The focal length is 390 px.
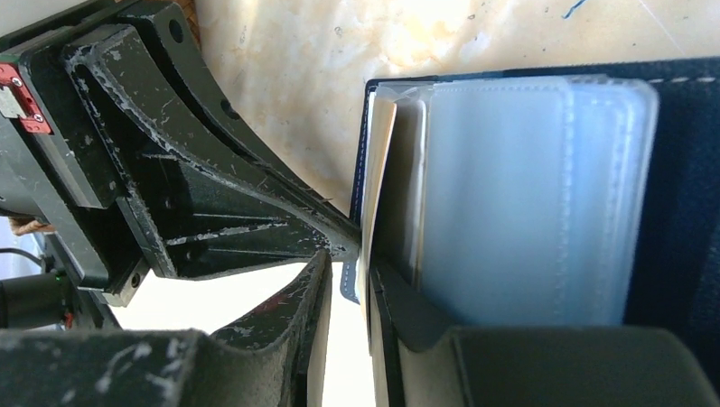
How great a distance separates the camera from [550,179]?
0.289 ft

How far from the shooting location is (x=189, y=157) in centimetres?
12.7

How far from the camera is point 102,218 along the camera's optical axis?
141 mm

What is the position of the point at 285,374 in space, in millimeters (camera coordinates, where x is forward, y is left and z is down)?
(62, 12, 27)

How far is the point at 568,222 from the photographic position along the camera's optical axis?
8.7cm

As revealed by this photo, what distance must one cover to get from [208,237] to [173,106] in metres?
0.06

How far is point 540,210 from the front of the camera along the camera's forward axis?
9.0 centimetres

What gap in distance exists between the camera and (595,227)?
0.280 ft

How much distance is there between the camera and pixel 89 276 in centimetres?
14.9

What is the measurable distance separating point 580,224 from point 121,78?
0.412 ft

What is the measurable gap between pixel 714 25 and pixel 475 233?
0.281 ft

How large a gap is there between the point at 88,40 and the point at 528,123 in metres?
0.12

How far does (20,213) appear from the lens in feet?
0.48

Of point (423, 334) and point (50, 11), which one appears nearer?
point (423, 334)

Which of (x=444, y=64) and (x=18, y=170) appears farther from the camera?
(x=444, y=64)

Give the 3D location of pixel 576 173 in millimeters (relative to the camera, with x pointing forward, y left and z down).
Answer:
(85, -48, -7)

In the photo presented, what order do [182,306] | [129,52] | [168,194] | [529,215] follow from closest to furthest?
[529,215] < [129,52] < [168,194] < [182,306]

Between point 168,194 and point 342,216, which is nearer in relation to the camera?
point 168,194

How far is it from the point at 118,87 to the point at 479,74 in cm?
11.9

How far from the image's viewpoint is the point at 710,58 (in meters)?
0.10

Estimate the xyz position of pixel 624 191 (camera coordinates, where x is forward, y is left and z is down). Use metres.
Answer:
(0.082, -0.056, -0.003)

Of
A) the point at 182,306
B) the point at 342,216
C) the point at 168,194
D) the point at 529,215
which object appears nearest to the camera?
the point at 529,215
